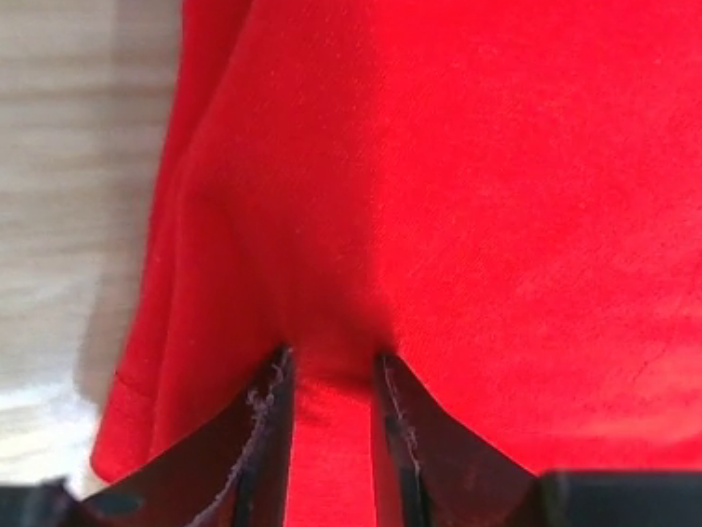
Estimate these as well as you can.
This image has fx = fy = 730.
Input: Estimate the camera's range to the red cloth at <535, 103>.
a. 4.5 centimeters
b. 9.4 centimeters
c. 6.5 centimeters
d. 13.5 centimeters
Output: d
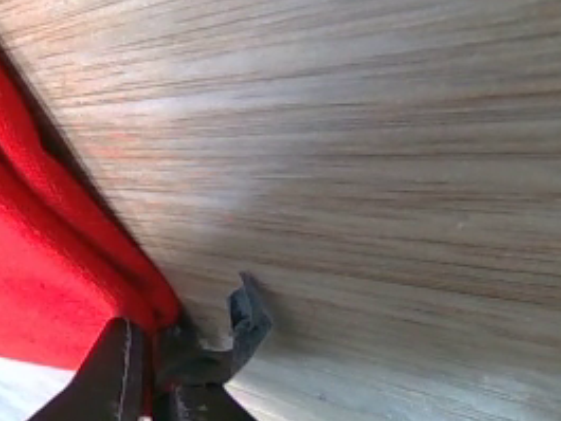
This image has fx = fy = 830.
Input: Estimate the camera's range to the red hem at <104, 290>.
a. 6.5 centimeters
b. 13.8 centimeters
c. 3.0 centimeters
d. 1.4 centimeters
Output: b
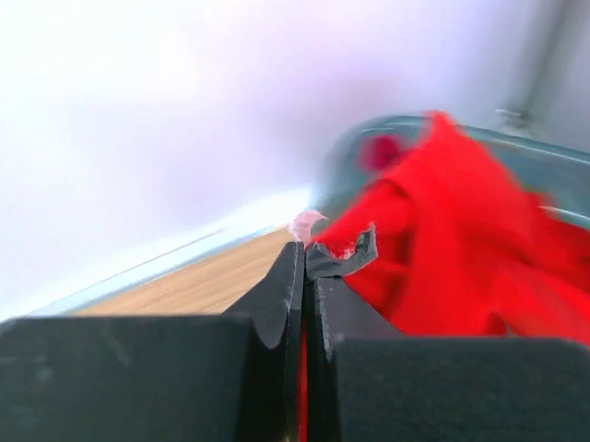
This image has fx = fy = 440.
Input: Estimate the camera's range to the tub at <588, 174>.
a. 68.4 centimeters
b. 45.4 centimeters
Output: b
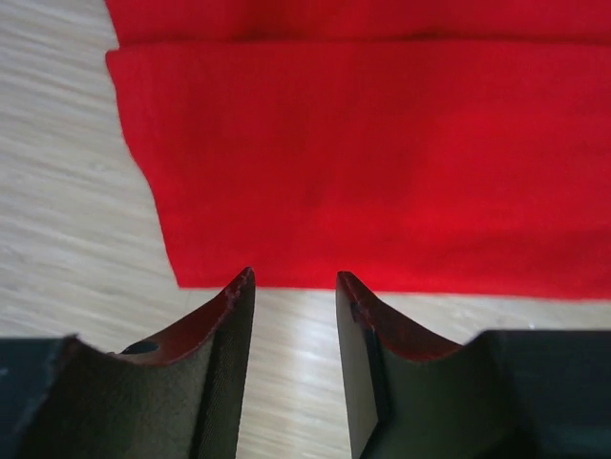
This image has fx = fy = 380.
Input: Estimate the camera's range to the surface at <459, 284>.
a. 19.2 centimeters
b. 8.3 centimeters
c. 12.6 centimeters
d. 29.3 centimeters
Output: a
